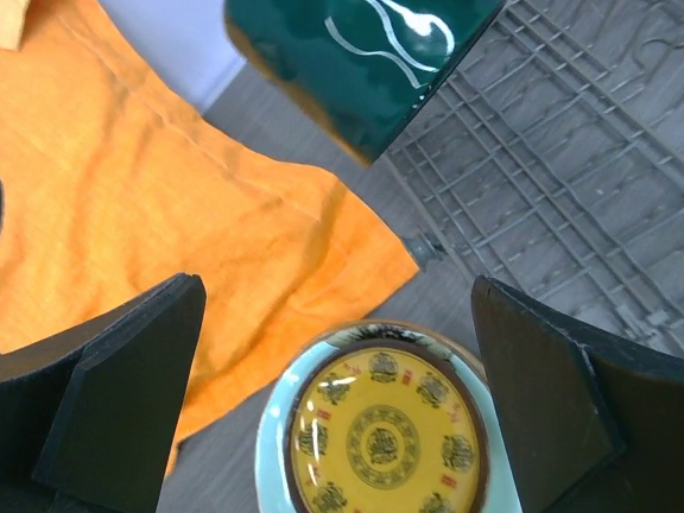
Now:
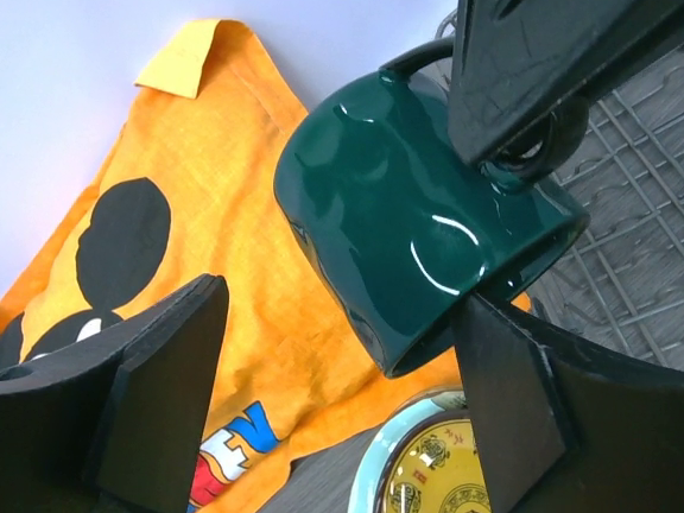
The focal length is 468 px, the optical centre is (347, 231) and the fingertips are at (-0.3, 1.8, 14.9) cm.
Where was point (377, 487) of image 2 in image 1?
[285, 426]
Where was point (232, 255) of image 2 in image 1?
[93, 225]
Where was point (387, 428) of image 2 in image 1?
[286, 378]
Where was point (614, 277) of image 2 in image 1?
[467, 210]
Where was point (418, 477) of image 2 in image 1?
[322, 416]
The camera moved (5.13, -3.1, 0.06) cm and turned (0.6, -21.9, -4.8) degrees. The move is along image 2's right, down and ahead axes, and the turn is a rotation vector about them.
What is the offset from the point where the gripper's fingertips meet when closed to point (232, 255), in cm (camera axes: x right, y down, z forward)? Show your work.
In image 1: (93, 225)
Lens distortion: small
Without the rotation = (93, 225) rotated by (-0.6, 21.9, 4.8) degrees = (294, 219)
Disparity in x = 294 - 232 = 62 px
Pixels from centre = 294 - 347 = -53 px
Depth = (focal length * move right - pixels from centre * move ahead) / disparity = (468 * 5.13 - (-53) * 0.06) / 62 = (2400.84 - (-3.18)) / 62 = 2404.02 / 62 = 38.8 cm
Right of the camera = (x - centre x) * depth / focal length = (232 - 347) * 38.8 / 468 = -9.5 cm
Down from the camera = (y - centre y) * depth / focal length = (255 - 231) * 38.8 / 468 = 2.0 cm
Offset = (right, down, depth) - fingertips = (-9.5, 2.0, 38.8) - (-0.3, 1.8, 14.9) = (-9.2, 0.2, 23.9) cm
Between the fingers? no
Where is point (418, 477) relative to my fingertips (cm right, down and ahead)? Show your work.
In image 1: (322, 416)
Lens distortion: small
Without the rotation = (322, 416) rotated by (-0.6, 21.9, 4.8) degrees = (490, 436)
Disparity in x = 490 - 418 = 72 px
Pixels from centre = 490 - 347 = 143 px
Depth = (focal length * move right - pixels from centre * move ahead) / disparity = (468 * 5.13 - 143 * 0.06) / 72 = (2400.84 - 8.58) / 72 = 2392.26 / 72 = 33.2 cm
Right of the camera ≈ 5.1 cm
Down from the camera ≈ 17.6 cm
Offset = (right, down, depth) - fingertips = (5.1, 17.6, 33.2) - (-0.3, 1.8, 14.9) = (5.4, 15.8, 18.3) cm
Between the fingers? no
